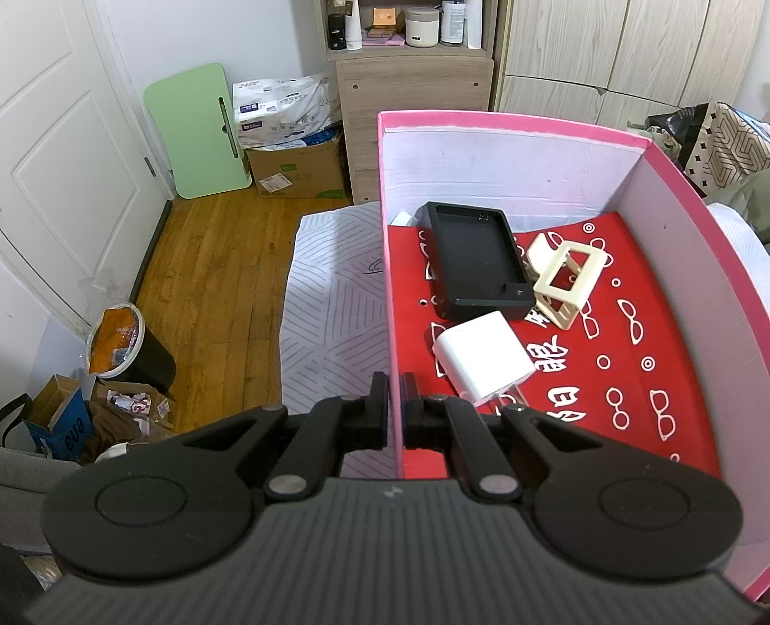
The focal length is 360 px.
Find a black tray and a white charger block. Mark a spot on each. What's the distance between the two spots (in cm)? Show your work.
Black tray: pixel (474, 260), depth ≈ 21.6 cm
White charger block: pixel (484, 358), depth ≈ 16.7 cm
Gap in the image plane ≈ 5.3 cm
Depth gap = 21.6 - 16.7 = 4.9 cm
Distance = √(gap in the image plane² + depth gap²) = √(5.3² + 4.9²) = 7.2 cm
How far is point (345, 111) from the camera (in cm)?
94.9
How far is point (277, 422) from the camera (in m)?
0.082
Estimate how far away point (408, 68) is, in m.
0.849
